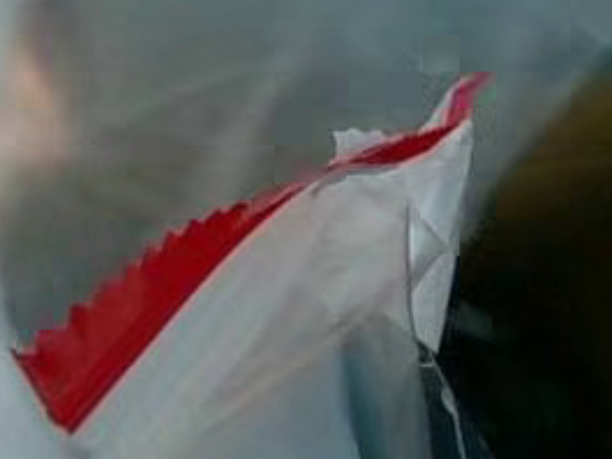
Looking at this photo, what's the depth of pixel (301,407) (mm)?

roughly 68 millimetres

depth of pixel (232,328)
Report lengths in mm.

roughly 67 millimetres

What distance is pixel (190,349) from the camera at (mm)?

roughly 65 millimetres

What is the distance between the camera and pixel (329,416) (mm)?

roughly 69 millimetres

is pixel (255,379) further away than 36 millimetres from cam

yes

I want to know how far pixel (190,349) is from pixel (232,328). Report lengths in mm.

roughly 4 millimetres

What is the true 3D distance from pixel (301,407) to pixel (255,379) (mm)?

roughly 4 millimetres

